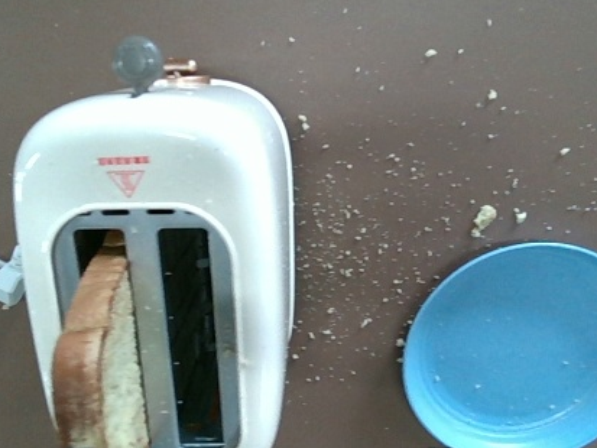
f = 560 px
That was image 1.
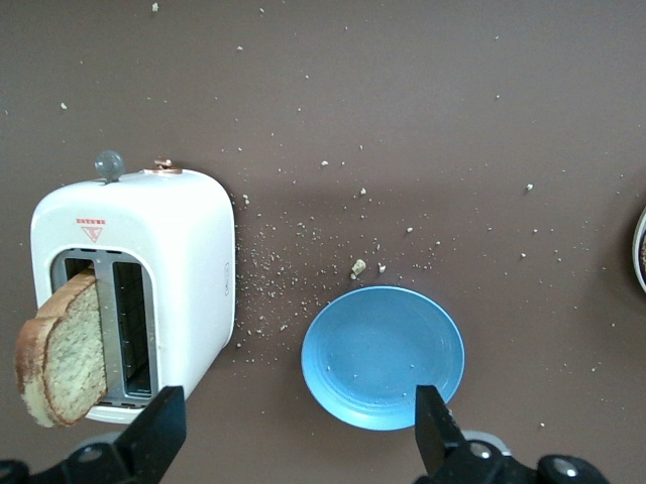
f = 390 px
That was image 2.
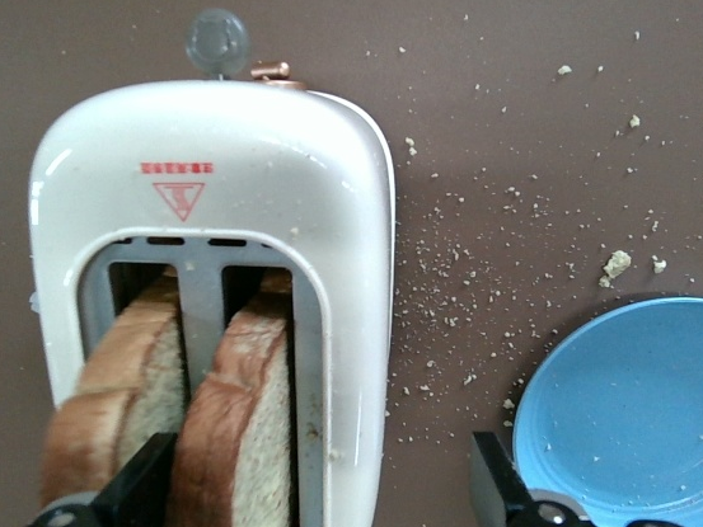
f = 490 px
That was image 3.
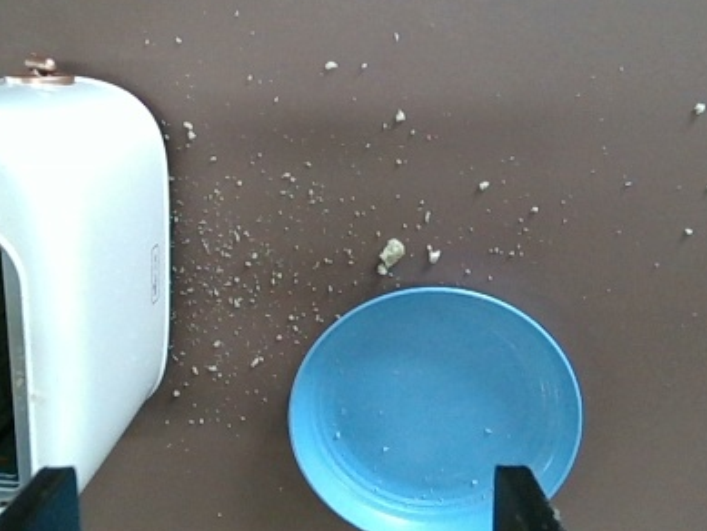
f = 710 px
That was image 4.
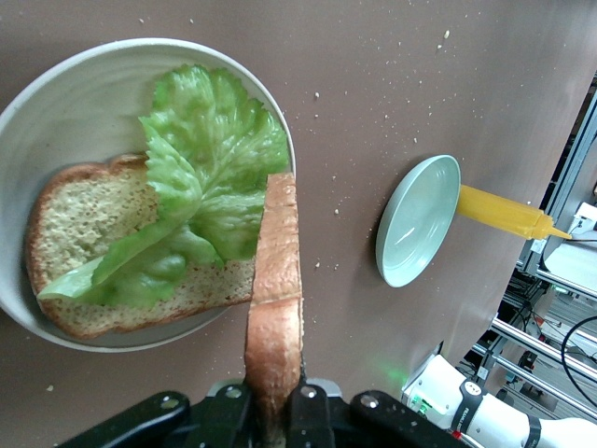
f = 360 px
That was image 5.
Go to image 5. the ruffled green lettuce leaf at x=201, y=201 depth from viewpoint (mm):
224
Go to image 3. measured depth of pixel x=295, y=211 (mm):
161
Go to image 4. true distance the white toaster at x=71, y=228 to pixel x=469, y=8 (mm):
265
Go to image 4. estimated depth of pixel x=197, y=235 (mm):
476
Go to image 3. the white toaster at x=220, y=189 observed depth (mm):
160
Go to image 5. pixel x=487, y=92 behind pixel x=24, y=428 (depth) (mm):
335
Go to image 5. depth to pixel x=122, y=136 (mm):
212
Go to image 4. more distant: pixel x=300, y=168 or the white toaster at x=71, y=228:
pixel x=300, y=168
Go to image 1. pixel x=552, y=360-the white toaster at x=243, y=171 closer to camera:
white toaster at x=243, y=171
